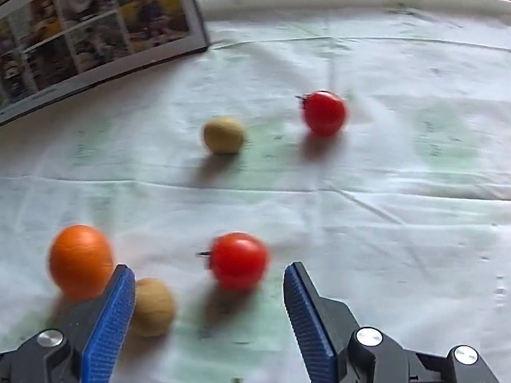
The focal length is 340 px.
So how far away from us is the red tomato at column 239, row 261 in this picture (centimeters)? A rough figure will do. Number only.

15

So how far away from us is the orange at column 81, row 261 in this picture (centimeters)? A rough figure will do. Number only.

16

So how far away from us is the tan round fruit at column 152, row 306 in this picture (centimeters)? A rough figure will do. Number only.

14

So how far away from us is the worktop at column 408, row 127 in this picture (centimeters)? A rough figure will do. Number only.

19

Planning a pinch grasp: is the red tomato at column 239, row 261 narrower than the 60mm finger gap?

Yes.

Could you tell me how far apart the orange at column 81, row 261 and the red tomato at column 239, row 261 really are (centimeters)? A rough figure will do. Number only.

8

